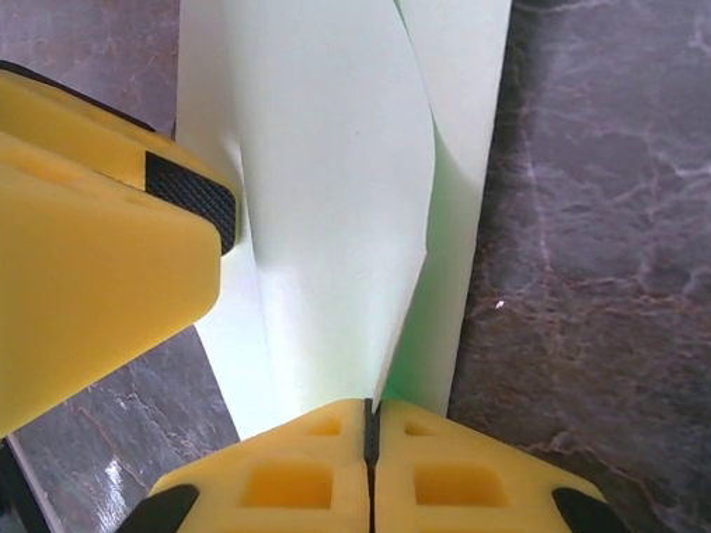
I'm teleoperating. How do I nudge the gripper in its own frame to get to the paper plane at column 328, row 140? Roughly is fine.
Answer: Left by 1 cm, up by 4 cm and forward by 3 cm
